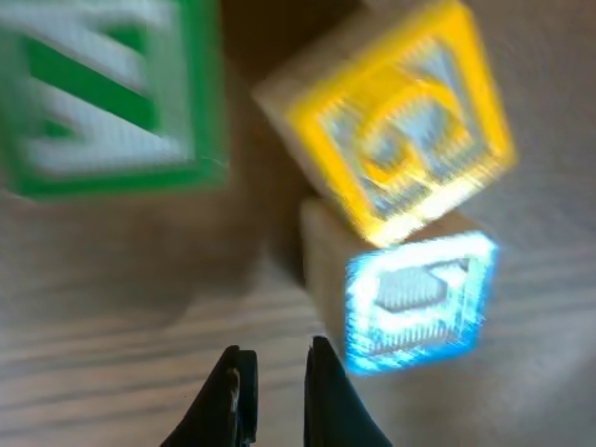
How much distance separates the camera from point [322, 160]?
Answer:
6.6 cm
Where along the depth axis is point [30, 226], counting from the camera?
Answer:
8.5 cm
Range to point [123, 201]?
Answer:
8.8 cm
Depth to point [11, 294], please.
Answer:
9.0 cm
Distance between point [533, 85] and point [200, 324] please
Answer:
10.4 cm
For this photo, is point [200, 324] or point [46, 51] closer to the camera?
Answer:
point [46, 51]
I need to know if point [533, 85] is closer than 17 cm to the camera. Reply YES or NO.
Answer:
YES
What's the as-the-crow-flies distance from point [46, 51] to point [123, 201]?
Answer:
4.3 cm
